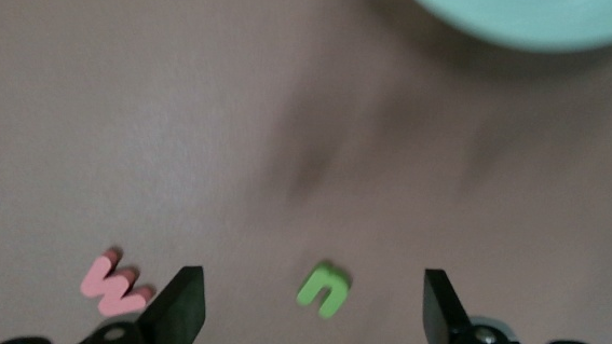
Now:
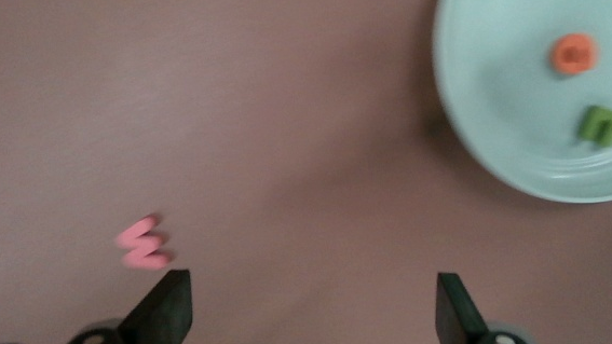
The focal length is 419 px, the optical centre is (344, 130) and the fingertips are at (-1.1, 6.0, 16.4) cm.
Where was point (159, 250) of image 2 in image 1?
[135, 288]
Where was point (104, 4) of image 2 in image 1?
out of view
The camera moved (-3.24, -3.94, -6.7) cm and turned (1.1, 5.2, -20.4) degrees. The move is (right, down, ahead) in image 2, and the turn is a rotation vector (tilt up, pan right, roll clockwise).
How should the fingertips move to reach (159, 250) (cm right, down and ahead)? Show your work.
Match in image 1: (135, 288)
Lens distortion: small
Without the rotation = (135, 288) rotated by (-1.1, -5.2, 20.4) degrees = (37, 211)
Shift in x = 37 - 159 = -122 px
Pixels from centre = 37 - 344 = -307 px
Depth = (focal length * move right - pixels from centre * move ahead) / shift = (419 * (-3.24) - (-307) * (-6.7)) / (-122) = (-1357.56 - 2056.9) / (-122) = -3414.46 / (-122) = 28.0 cm
Right of the camera ~ -12.5 cm
Down from the camera ~ 8.2 cm
Offset = (right, down, depth) - fingertips = (-12.5, 8.2, 28.0) - (-1.1, 6.0, 16.4) = (-11.4, 2.2, 11.6) cm
If I closed now, would that point be between the fingertips? no
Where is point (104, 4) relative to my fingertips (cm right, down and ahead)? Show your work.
Match in image 1: out of view, so can't triangulate
Estimated depth ~ 25.2 cm
Right of the camera ~ -14.6 cm
Down from the camera ~ -7.6 cm
Offset = (right, down, depth) - fingertips = (-14.6, -7.6, 25.2) - (-1.1, 6.0, 16.4) = (-13.5, -13.6, 8.8) cm
If I closed now, would that point be between the fingertips? no
